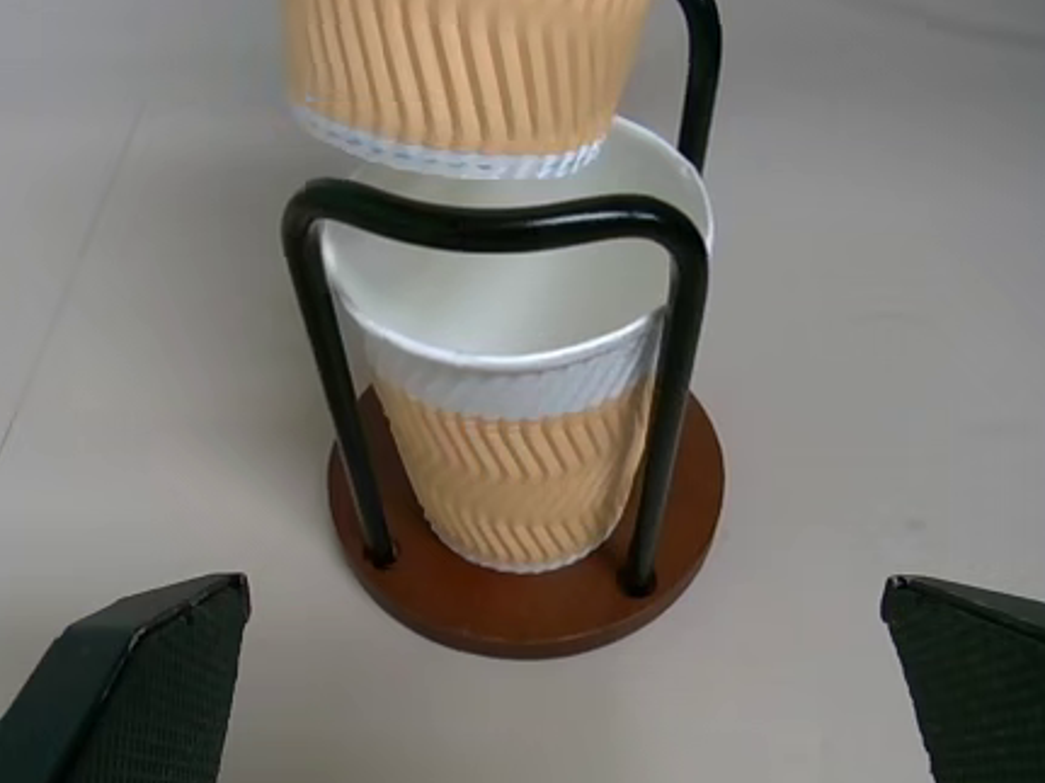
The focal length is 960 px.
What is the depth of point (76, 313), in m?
0.32
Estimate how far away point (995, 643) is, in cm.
8.3
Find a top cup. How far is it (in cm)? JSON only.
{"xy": [452, 61], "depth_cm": 12.9}
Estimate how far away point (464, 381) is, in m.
0.17
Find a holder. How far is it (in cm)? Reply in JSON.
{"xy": [592, 602], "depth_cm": 23.8}
